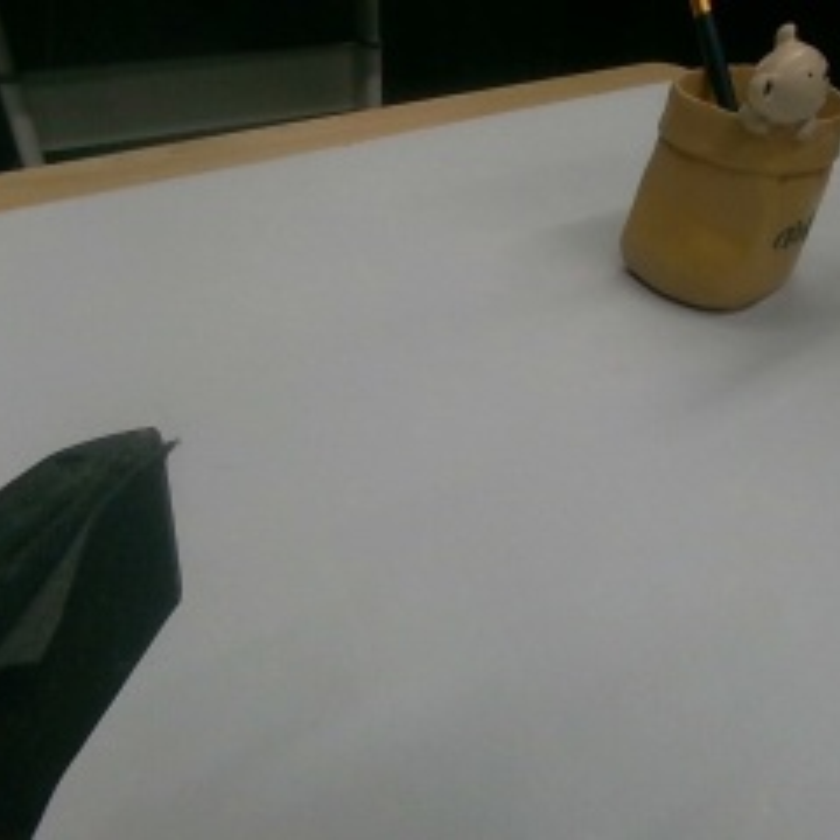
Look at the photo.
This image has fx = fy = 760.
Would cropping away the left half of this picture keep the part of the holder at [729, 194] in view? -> yes
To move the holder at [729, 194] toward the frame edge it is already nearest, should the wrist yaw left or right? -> left
